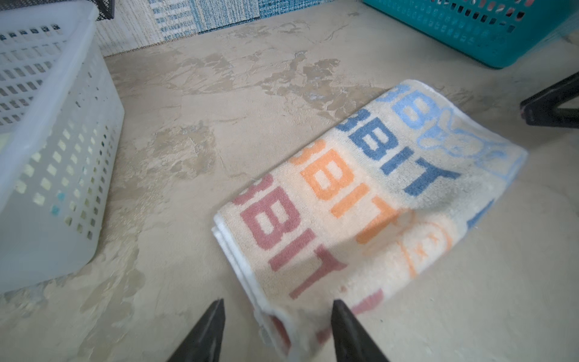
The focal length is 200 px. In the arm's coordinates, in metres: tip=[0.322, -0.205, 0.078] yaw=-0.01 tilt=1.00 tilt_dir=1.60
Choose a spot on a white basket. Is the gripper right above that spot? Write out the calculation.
White basket: at (69, 180)
Going straight down, the gripper lands at: (281, 295)
Gap right in the picture ≈ -0.151 m
Gap up in the picture ≈ 0.069 m
Picture right, in the arm's axes = (cos(yaw), sin(yaw)) = (cos(-0.01), sin(-0.01)) = (1.000, -0.010)
Picture up, in the arm's axes = (-sin(yaw), cos(yaw)) = (0.010, 1.000)
Move = gap right × picture right + gap up × picture up = -0.151 × (1.000, -0.010) + 0.069 × (0.010, 1.000) = (-0.150, 0.071) m
Goal = tip + move = (0.322, -0.205) + (-0.150, 0.071) = (0.172, -0.134) m
Length of the move = √((-0.150)² + 0.071²) = 0.166 m
Lined up (within 0.02 m)? 0.166 ≥ 0.02, so no
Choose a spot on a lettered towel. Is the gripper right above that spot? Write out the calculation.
Lettered towel: at (348, 219)
Going straight down, the gripper lands at: (281, 295)
Gap right in the picture ≈ 0.057 m
Gap up in the picture ≈ 0.051 m
Picture right, in the arm's axes = (cos(yaw), sin(yaw)) = (cos(-0.01), sin(-0.01)) = (1.000, -0.010)
Picture up, in the arm's axes = (-sin(yaw), cos(yaw)) = (0.010, 1.000)
Move = gap right × picture right + gap up × picture up = 0.057 × (1.000, -0.010) + 0.051 × (0.010, 1.000) = (0.058, 0.050) m
Goal = tip + move = (0.322, -0.205) + (0.058, 0.050) = (0.380, -0.155) m
Length of the move = √(0.058² + 0.050²) = 0.077 m
Lined up (within 0.02 m)? 0.077 ≥ 0.02, so no
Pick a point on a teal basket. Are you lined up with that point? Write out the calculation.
Teal basket: at (493, 30)
Going straight down, the gripper lands at: (281, 295)
Gap right in the picture ≈ 0.273 m
Gap up in the picture ≈ 0.266 m
Picture right, in the arm's axes = (cos(yaw), sin(yaw)) = (cos(-0.01), sin(-0.01)) = (1.000, -0.010)
Picture up, in the arm's axes = (-sin(yaw), cos(yaw)) = (0.010, 1.000)
Move = gap right × picture right + gap up × picture up = 0.273 × (1.000, -0.010) + 0.266 × (0.010, 1.000) = (0.276, 0.263) m
Goal = tip + move = (0.322, -0.205) + (0.276, 0.263) = (0.598, 0.058) m
Length of the move = √(0.276² + 0.263²) = 0.381 m
Lined up (within 0.02 m)? 0.381 ≥ 0.02, so no
